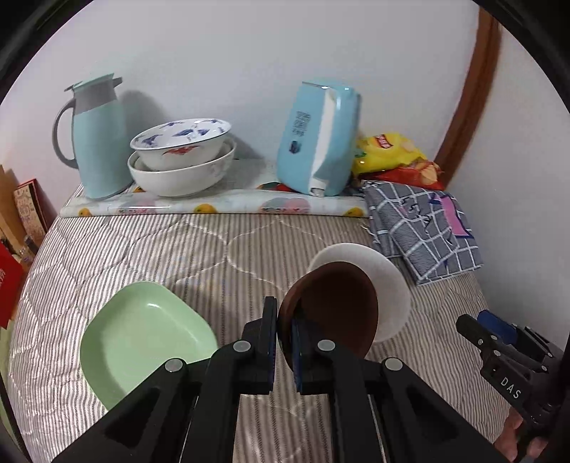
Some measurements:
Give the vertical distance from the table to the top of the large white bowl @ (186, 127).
Approx. 11.2 cm
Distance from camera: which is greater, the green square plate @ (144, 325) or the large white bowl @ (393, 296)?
The large white bowl
